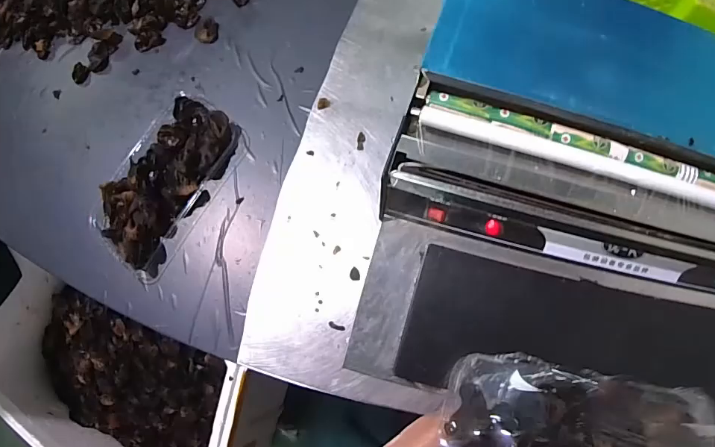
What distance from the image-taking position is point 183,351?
92.2 centimetres

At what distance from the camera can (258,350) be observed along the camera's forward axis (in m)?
0.52

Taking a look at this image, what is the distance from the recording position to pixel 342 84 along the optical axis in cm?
58.8

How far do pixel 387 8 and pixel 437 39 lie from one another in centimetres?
24.9

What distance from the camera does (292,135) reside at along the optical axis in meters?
0.58

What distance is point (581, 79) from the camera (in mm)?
374

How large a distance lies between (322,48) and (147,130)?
0.899 feet

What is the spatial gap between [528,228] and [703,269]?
0.630 ft

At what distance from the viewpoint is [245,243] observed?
0.55 meters

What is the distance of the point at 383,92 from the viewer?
22.73 inches

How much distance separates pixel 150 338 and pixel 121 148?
472 mm

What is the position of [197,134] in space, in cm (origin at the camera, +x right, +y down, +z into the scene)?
(-21.1, -10.6, 55.9)

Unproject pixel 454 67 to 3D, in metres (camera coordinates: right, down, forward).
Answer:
(0.085, -0.141, 0.390)

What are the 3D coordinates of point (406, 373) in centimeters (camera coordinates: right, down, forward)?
(3.8, 13.4, 39.6)

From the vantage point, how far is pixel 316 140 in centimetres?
57.3

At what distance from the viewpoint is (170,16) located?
64.3 cm
